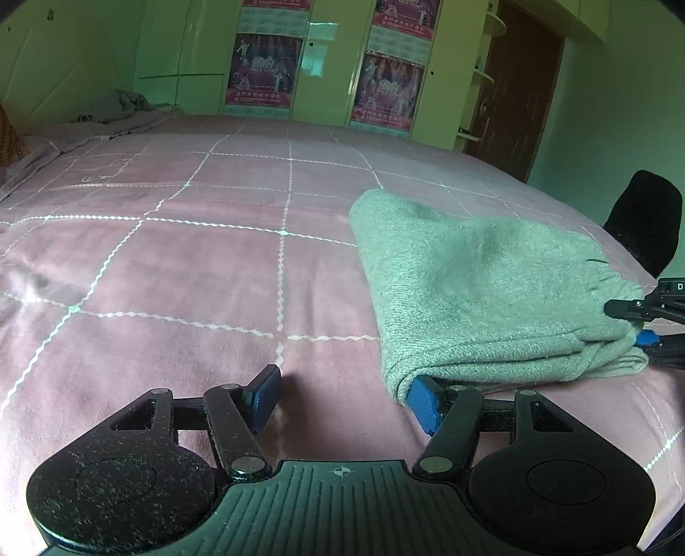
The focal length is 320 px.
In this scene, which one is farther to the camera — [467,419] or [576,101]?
[576,101]

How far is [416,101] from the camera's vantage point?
1.717 meters

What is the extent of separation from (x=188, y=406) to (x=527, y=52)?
3.223 m

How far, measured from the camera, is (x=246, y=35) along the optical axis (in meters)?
1.300

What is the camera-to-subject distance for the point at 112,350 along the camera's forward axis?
0.142m

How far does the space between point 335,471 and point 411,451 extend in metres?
0.077

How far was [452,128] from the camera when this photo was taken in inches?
73.33

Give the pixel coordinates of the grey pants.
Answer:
[483, 291]

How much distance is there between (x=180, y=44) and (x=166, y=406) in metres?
2.064

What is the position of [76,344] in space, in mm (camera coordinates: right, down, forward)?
(-152, 28, 135)

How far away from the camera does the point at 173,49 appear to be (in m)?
1.236

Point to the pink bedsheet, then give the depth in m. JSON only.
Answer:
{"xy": [180, 273], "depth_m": 0.214}

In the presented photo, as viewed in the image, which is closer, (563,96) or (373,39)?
(373,39)

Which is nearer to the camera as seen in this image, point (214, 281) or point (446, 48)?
point (214, 281)

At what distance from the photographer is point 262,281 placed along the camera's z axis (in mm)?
227

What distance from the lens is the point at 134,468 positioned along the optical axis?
52 mm

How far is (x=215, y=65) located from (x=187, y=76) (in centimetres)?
18.0

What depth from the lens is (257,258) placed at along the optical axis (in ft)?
0.835

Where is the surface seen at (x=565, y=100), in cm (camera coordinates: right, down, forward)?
(206.2, -180.8, 200.5)
